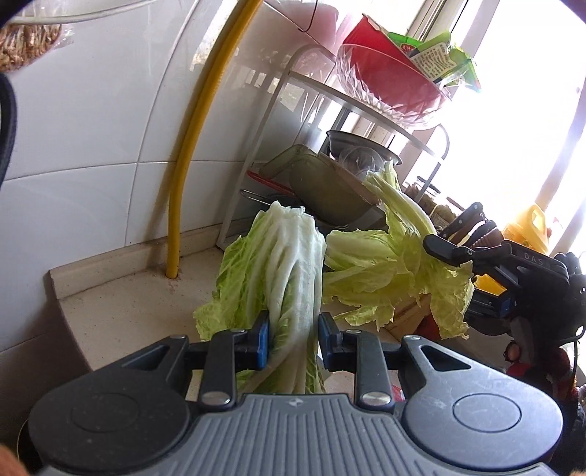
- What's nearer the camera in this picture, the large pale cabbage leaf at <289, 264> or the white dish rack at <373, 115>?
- the large pale cabbage leaf
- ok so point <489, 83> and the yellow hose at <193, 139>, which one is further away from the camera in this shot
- Point <489, 83> is further away.
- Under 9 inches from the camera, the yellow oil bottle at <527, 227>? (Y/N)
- N
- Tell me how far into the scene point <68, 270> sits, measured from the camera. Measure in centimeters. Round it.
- 25 centimeters or so.
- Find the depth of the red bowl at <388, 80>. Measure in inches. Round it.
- Approximately 12 inches.
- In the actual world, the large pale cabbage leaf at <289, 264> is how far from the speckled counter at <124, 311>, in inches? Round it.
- Best guess: 11 inches.
